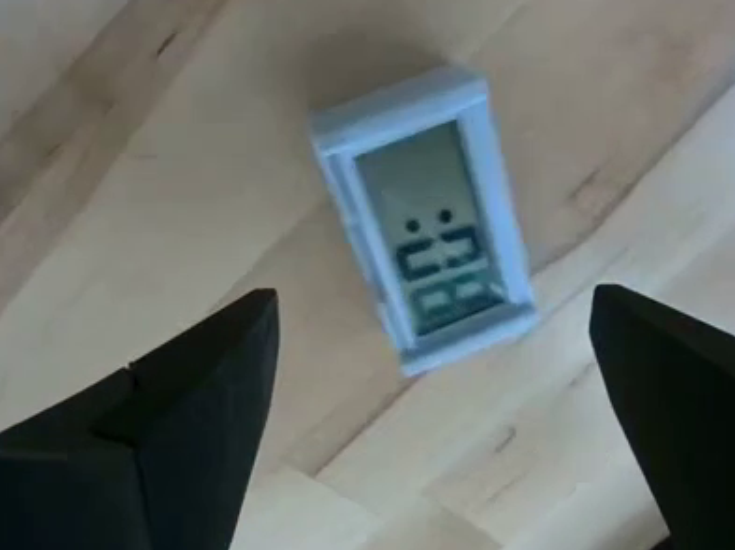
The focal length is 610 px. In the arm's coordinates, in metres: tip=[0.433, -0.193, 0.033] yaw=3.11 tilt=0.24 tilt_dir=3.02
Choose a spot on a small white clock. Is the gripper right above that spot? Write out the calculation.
Small white clock: pixel (425, 221)
Going straight down, the gripper lands at: (415, 262)
Offset right in the picture ≈ 0.003 m
Offset up in the picture ≈ 0.010 m
Picture right, in the arm's axes = (cos(yaw), sin(yaw)) = (cos(3.11), sin(3.11)) = (-1.000, 0.032)
Picture up, in the arm's axes = (-sin(yaw), cos(yaw)) = (-0.032, -1.000)
Move = offset right × picture right + offset up × picture up = 0.003 × (-1.000, 0.032) + 0.010 × (-0.032, -1.000) = (-0.003, -0.010) m
Goal = tip + move = (0.433, -0.193) + (-0.003, -0.010) = (0.430, -0.203) m
Distance to move = √((-0.003)² + (-0.010)²) = 0.010 m
Lined up (within 0.02 m)? 0.010 < 0.02, so yes
